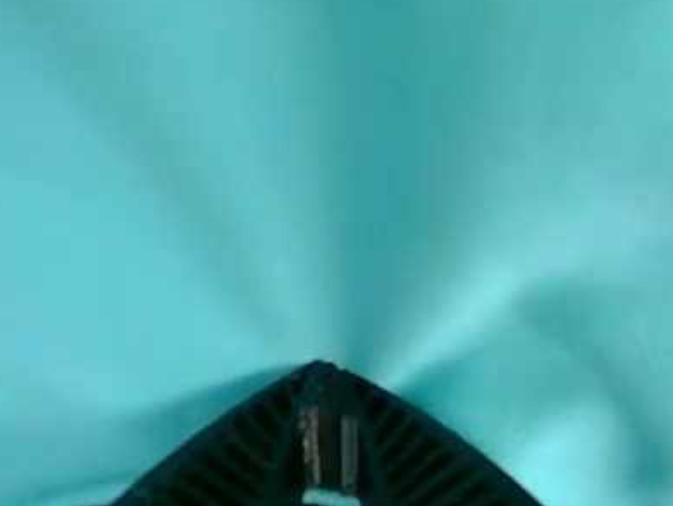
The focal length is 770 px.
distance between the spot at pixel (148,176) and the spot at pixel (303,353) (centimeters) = 3.7
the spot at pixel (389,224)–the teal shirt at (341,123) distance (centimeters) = 1.7
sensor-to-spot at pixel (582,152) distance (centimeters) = 10.7
